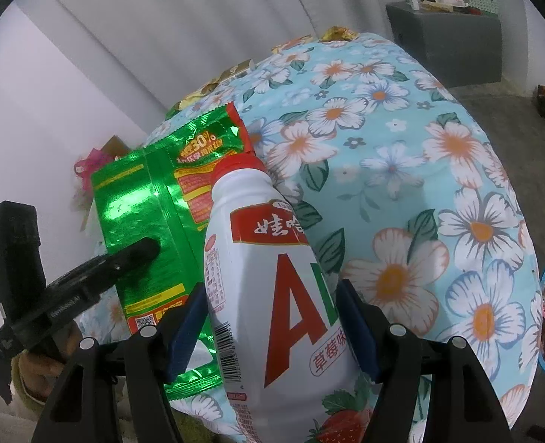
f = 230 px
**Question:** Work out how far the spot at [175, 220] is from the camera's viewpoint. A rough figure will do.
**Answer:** 17 centimeters

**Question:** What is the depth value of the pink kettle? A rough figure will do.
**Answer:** I can't spot any pink kettle.

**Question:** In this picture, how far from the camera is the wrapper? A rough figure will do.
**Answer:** 18 centimeters

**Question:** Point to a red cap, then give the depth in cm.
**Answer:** [236, 167], 14 centimeters

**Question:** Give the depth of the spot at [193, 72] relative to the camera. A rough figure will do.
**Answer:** 98 centimeters

